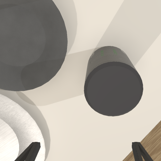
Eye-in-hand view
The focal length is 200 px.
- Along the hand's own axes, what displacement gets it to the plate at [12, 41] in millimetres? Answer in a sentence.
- Expressed in the hand's own frame, the displacement to the plate at [12, 41] is 132 millimeters to the left, 46 millimeters up and 202 millimeters forward.
